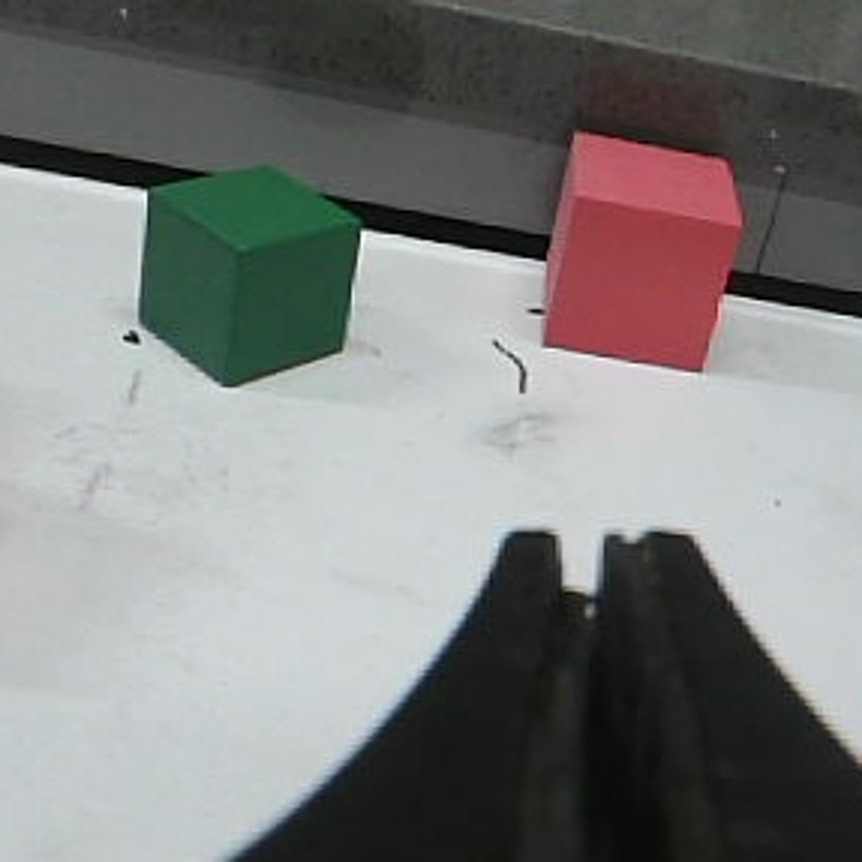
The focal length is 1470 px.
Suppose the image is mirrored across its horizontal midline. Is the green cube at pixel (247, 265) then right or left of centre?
left
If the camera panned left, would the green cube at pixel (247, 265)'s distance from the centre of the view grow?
no
